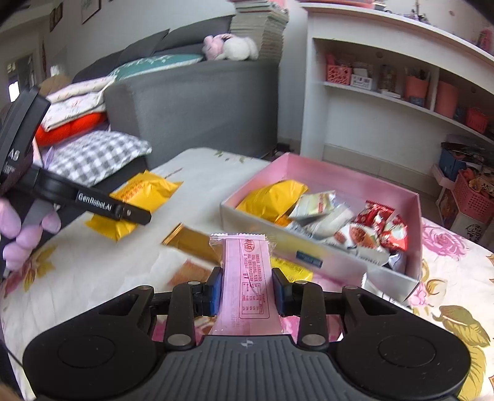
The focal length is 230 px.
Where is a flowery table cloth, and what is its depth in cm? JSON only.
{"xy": [79, 269], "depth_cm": 25.3}
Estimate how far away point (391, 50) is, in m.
0.44
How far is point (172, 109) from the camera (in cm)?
55.2
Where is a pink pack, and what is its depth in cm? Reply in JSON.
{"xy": [247, 307], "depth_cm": 11.2}
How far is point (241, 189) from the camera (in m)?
0.31
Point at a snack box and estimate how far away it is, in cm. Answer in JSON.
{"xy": [354, 187], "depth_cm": 36.3}
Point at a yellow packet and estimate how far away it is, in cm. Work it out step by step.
Location: (270, 202)
Edge pixels: (262, 188), (285, 212)
Span in the image = √((285 − 262)² + (212 − 188)²) = 33 px
Real span ≈ 4.3 cm
Distance = focal length × real span ÷ span in the image = 230 × 4.3 ÷ 33 = 30.0 cm
